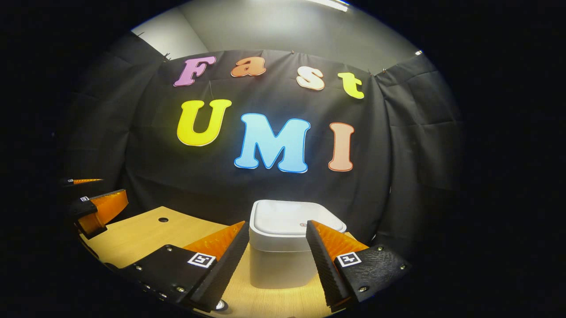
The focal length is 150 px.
Would you say the white bin at <283, 260> lies more than 20 inches from where the camera is? Reply YES or NO.
=> NO
Would you say the surface at <277, 187> lies more than 60 inches from where the camera is? Reply YES or NO.
=> NO
Would you say the surface at <258, 220> lies more than 4 inches from where the camera is? Reply YES or NO.
=> YES
Would you say the surface at <299, 156> lies more than 13 inches from where the camera is? Reply YES or NO.
=> YES
Would you say the surface at <245, 169> lies more than 20 inches from where the camera is? Reply YES or NO.
=> YES
Would you say the surface at <186, 119> lies more than 10 inches from where the camera is? Reply YES or NO.
=> YES
What's the camera depth reading for the surface at <336, 125> (inches)?
=> 27.9 inches
